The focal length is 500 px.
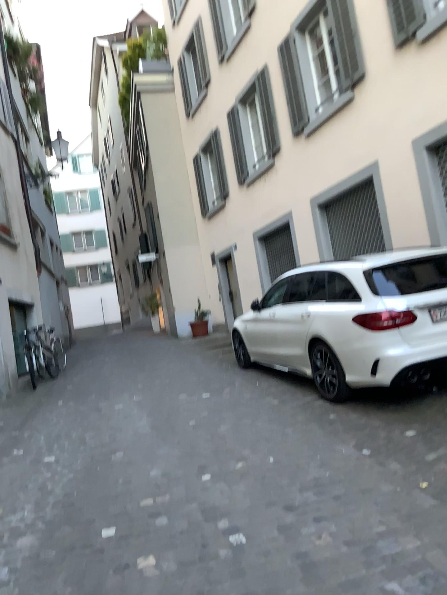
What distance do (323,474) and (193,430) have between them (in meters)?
1.73

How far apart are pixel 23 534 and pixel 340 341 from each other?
3.05m

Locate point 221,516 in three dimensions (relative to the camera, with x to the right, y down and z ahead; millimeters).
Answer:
(-8, 1350, 2975)

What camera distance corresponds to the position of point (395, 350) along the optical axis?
4.25m

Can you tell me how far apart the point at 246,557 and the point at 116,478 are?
1607 millimetres

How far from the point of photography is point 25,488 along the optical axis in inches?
151

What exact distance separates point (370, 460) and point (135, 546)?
1.76 metres

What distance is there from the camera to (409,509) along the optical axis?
2.79 m

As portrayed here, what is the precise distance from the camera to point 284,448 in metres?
4.03

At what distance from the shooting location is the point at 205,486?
3.46 metres

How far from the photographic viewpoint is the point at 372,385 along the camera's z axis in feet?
14.7

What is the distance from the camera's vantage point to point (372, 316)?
4.46 m

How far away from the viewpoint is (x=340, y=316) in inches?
190

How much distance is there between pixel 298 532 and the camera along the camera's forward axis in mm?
2672

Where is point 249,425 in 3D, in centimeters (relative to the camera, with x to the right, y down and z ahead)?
(26, 130, 479)

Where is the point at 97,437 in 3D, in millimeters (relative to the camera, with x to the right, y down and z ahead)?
(-1251, 1467, 4984)
